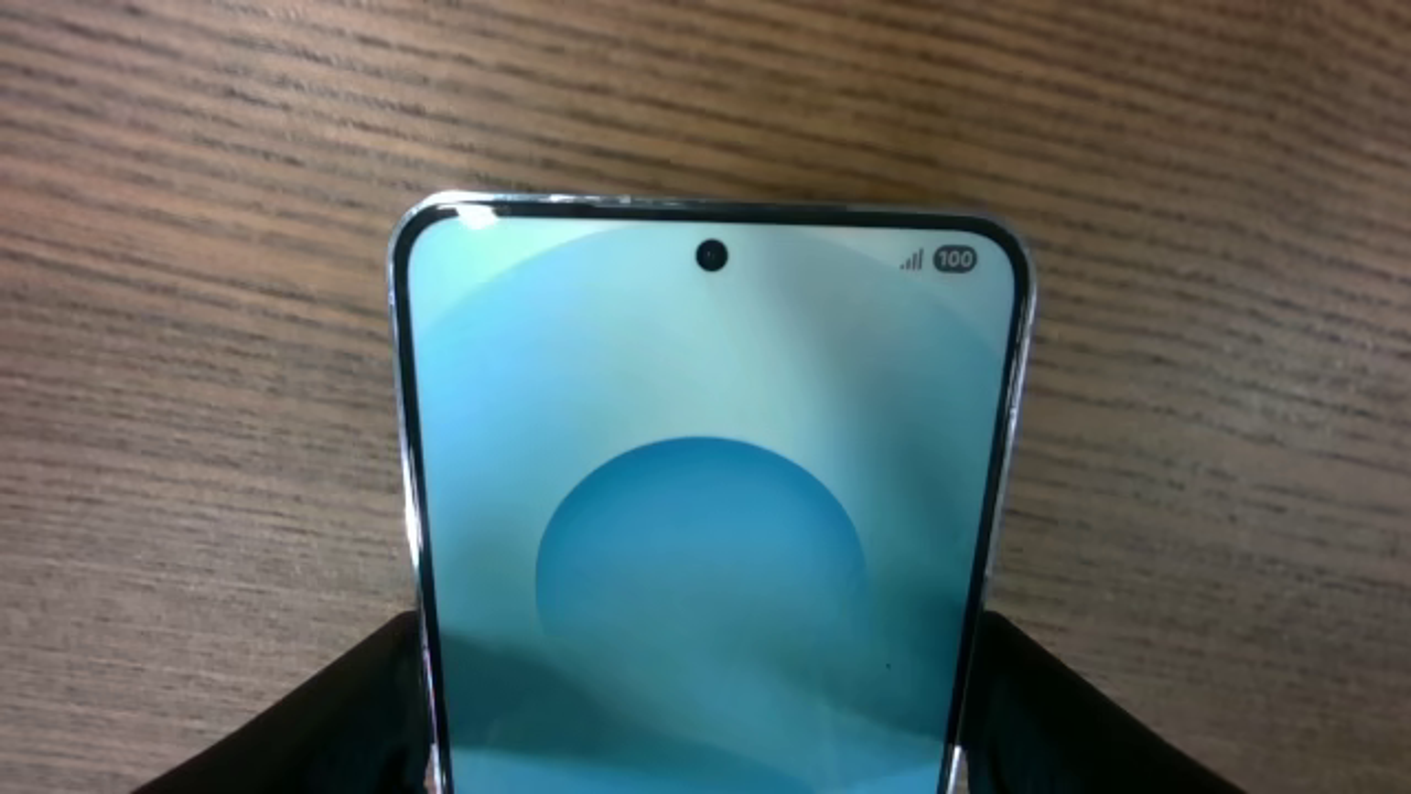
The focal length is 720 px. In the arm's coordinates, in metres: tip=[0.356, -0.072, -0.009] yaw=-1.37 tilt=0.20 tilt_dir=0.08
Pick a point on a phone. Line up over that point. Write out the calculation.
Phone: pixel (708, 378)
Where the gripper would land: (699, 652)
Offset right in the image ≈ 0.000 m
Offset up in the image ≈ 0.040 m
Image right, in the arm's axes = (cos(yaw), sin(yaw)) = (cos(-1.37), sin(-1.37)) = (0.199, -0.980)
Image up, in the arm's axes = (-sin(yaw), cos(yaw)) = (0.980, 0.199)
Move = offset right · image right + offset up · image up = 0.000 · (0.199, -0.980) + 0.040 · (0.980, 0.199) = (0.039, 0.008) m
Goal = tip + move = (0.356, -0.072) + (0.039, 0.008) = (0.395, -0.064) m
Length of the move = √(0.039² + 0.008²) = 0.040 m
Lined up before moving (within 0.02 m)? 0.040 ≥ 0.02, so no
